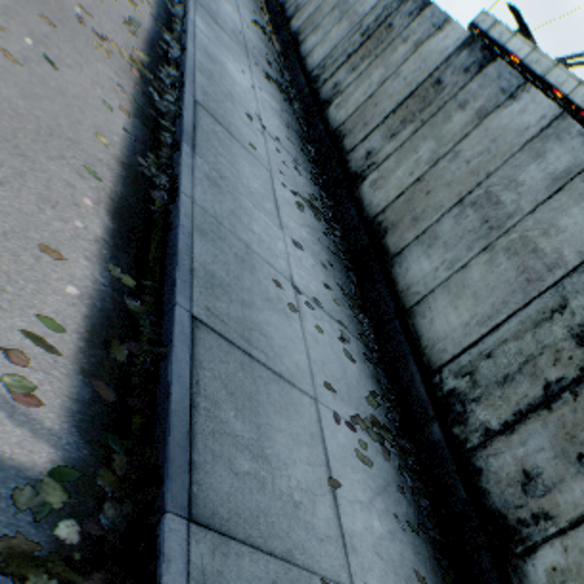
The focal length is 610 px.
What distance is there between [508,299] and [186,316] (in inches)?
142

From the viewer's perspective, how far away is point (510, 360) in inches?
234

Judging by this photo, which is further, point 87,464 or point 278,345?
point 278,345

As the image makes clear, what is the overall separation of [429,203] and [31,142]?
5.26 m

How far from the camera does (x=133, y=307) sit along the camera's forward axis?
4598 millimetres

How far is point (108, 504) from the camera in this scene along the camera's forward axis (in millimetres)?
3119

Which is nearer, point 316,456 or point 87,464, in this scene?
point 87,464

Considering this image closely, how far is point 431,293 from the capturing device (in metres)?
7.54

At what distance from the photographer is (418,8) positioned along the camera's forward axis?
13.3m

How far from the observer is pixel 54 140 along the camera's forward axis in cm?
548

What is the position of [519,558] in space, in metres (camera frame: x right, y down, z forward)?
(1.88, 2.18, 4.55)

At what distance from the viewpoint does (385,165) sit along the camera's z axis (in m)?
10.4

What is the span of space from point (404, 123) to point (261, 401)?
24.5 ft

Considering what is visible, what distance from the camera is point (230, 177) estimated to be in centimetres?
773

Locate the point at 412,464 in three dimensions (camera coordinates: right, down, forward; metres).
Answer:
(1.21, 1.72, 5.84)

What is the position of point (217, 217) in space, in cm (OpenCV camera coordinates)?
(-69, -68, 649)

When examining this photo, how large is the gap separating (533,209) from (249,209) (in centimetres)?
326

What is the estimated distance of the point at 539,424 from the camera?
206 inches

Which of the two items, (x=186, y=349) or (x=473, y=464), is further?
(x=473, y=464)

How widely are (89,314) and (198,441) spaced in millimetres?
1117

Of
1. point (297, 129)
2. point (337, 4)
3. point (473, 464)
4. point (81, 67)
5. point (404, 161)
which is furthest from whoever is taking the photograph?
point (337, 4)

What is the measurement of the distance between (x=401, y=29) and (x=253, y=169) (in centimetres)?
639

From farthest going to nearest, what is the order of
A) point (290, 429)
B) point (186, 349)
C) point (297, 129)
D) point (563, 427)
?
point (297, 129)
point (563, 427)
point (290, 429)
point (186, 349)
